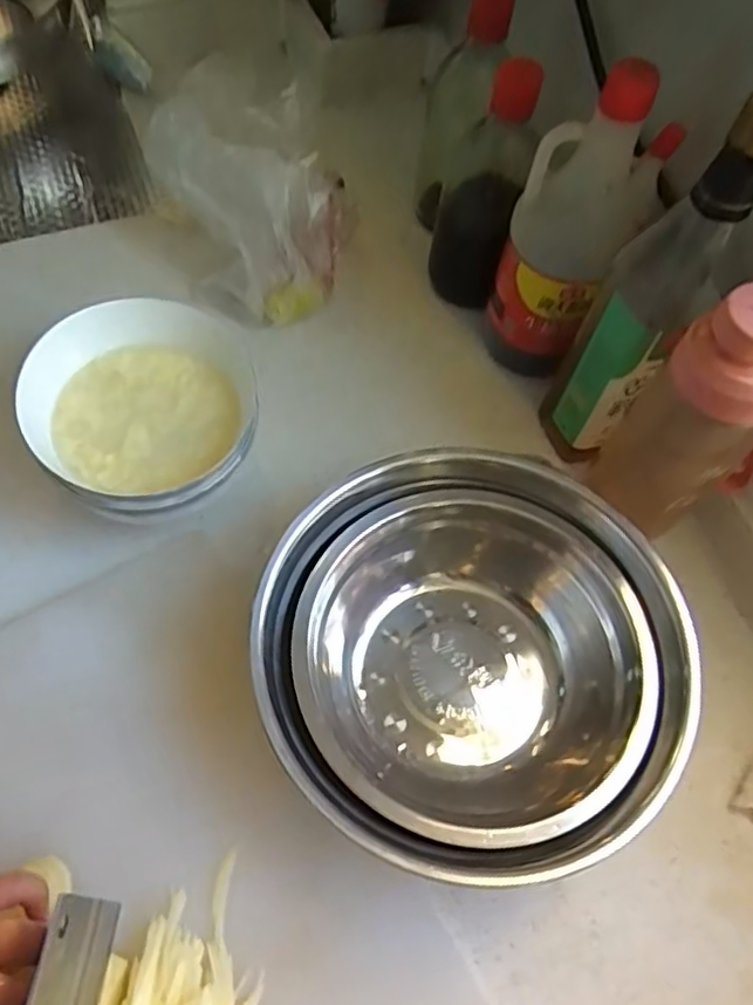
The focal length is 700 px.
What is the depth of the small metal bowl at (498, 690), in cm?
44.2
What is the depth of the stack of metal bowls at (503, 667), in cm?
43.9
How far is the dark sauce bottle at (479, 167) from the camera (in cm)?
52.9
